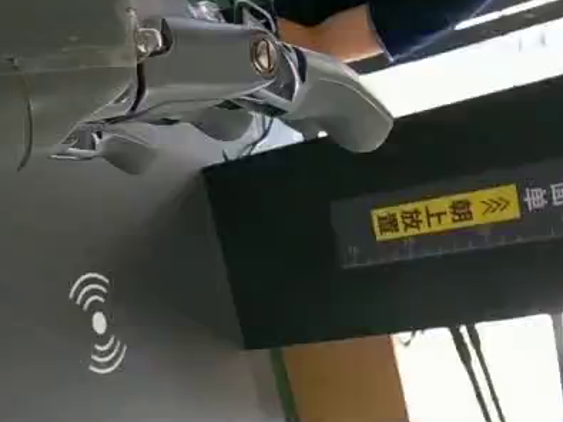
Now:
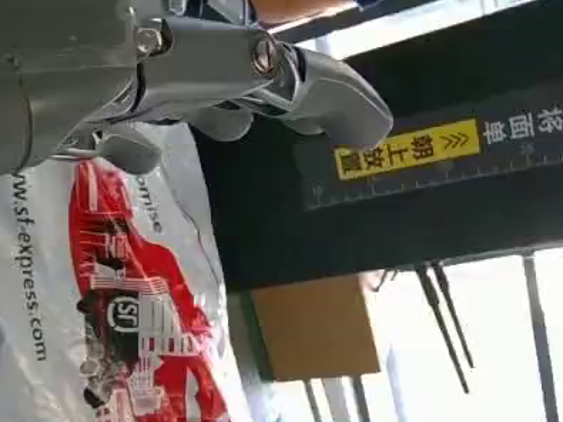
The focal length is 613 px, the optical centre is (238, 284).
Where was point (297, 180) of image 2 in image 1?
[332, 238]
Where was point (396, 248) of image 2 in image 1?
[431, 307]
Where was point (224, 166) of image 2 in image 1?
[259, 221]
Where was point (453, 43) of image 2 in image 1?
[494, 109]
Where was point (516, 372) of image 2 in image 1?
[543, 421]
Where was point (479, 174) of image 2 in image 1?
[519, 239]
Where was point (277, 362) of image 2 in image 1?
[304, 415]
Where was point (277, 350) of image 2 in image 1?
[305, 403]
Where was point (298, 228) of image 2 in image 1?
[332, 286]
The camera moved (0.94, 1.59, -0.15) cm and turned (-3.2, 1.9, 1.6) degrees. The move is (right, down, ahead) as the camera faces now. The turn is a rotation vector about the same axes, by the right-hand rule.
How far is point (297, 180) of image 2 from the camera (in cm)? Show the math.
In image 1: (332, 238)
Lens distortion: small
With the camera's turn undone = (332, 238) rotated by (3.2, -1.9, -1.6) degrees = (310, 201)
Parallax in y = 201 − 180 = 21 px
Pixels from centre = 201 − 284 = -83 px
Depth = (focal length × move down − pixels from centre × move ahead) ÷ parallax = (613 × 1.59 − (-83) × (-0.15)) ÷ 21 = (974.67 − 12.45) ÷ 21 = 962.22 ÷ 21 = 45.8 cm
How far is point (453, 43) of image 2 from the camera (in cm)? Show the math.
In image 1: (494, 109)
Lens distortion: small
With the camera's turn undone = (494, 109) rotated by (3.2, -1.9, -1.6) degrees = (469, 67)
Parallax in y = 67 − 43 = 24 px
Pixels from centre = 67 − 284 = -217 px
Depth = (focal length × move down − pixels from centre × move ahead) ÷ parallax = (613 × 1.59 − (-217) × (-0.15)) ÷ 24 = (974.67 − 32.55) ÷ 24 = 942.12 ÷ 24 = 39.3 cm
